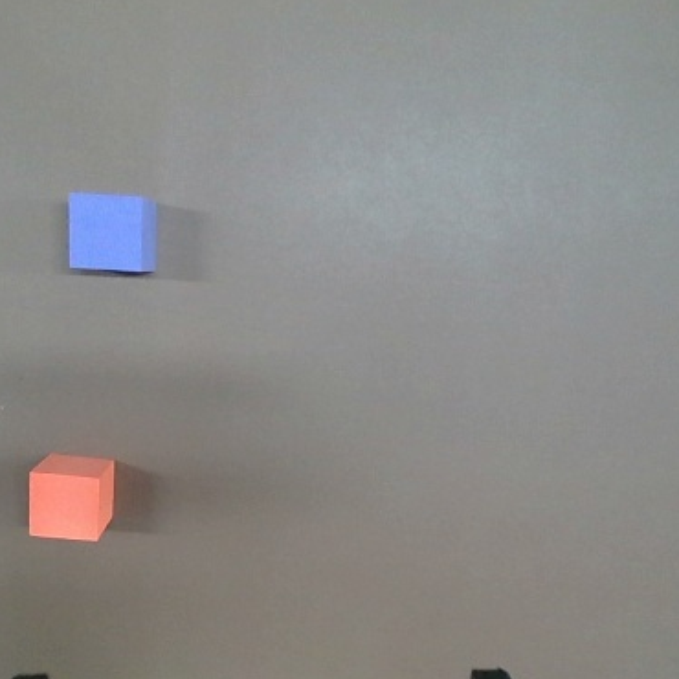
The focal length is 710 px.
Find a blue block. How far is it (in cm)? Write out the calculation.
Pixel: (111, 228)
Endpoints: (111, 270), (114, 194)
Span in pixels = √((114 - 111)² + (270 - 194)²) = 76 px
Physical span ≈ 5.9 cm
Distance = focal length × physical span / span in pixels = 710 × 5.9 / 76 = 55.1 cm
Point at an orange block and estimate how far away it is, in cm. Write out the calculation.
Pixel: (70, 487)
Endpoints: (69, 538), (73, 455)
Span in pixels = √((73 - 69)² + (538 - 455)²) = 83 px
Physical span ≈ 7.9 cm
Distance = focal length × physical span / span in pixels = 710 × 7.9 / 83 = 67.6 cm
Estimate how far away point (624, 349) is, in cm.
65.9
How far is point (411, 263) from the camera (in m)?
0.639
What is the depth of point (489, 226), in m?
0.632
